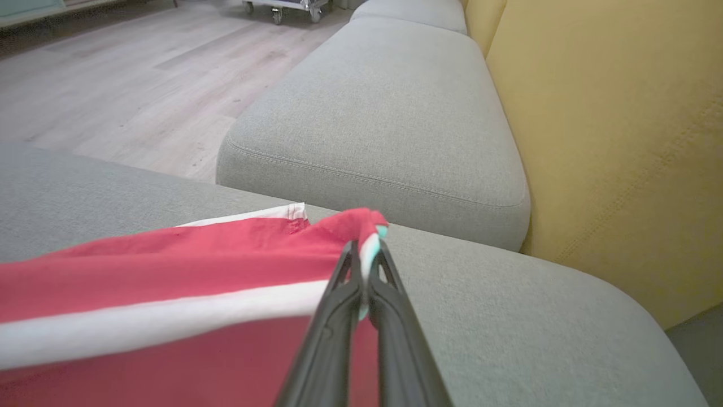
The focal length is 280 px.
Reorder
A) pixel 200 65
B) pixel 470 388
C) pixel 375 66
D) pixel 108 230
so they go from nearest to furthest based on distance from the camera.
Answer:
pixel 470 388 → pixel 108 230 → pixel 375 66 → pixel 200 65

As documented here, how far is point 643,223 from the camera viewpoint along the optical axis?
0.343 m

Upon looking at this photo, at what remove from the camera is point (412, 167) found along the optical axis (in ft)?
1.477

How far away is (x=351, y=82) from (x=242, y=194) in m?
0.387

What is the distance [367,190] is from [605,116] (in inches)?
13.80

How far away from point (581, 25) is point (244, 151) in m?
0.646

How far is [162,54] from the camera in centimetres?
149.0

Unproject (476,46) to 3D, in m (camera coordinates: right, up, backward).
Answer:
(0.428, 0.673, -1.027)

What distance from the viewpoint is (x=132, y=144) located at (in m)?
0.941

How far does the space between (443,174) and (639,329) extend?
303mm

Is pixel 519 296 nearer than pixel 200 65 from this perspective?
Yes

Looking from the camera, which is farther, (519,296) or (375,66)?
(375,66)

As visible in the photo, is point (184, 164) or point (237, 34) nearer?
point (184, 164)

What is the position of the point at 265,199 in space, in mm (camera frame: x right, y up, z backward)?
(-118, 33, -342)

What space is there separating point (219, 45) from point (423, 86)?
164.3cm

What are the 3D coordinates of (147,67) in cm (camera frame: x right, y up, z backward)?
(-108.2, 80.2, -136.4)

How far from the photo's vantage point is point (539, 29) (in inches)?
26.75

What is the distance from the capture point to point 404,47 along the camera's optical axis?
813mm

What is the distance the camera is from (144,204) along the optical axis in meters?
0.293

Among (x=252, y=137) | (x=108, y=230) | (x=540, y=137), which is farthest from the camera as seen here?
(x=540, y=137)

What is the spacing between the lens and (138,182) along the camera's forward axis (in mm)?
320

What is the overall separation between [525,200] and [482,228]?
0.291 feet

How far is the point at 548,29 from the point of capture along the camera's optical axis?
0.624m
